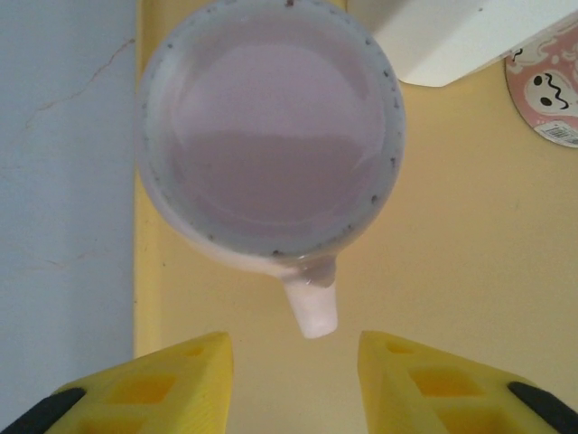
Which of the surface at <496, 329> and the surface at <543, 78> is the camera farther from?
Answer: the surface at <496, 329>
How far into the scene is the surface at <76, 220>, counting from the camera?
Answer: 16.8 centimetres
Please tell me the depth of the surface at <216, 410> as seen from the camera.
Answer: 7.8 centimetres
